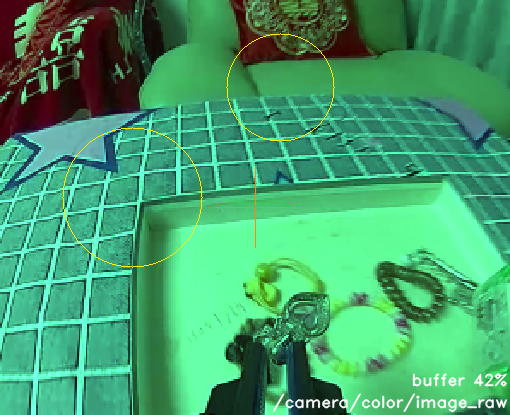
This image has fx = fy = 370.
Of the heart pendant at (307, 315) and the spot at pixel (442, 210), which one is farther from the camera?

the spot at pixel (442, 210)

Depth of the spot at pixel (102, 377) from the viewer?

approximately 21.4 centimeters

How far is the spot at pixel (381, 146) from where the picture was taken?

approximately 43.6 centimeters

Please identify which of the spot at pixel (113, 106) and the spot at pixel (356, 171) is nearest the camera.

the spot at pixel (356, 171)

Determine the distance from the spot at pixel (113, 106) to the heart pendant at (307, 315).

approximately 85.3 centimeters

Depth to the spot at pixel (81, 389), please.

approximately 20.6 centimeters

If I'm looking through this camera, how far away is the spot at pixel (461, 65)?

approximately 93.0 centimeters

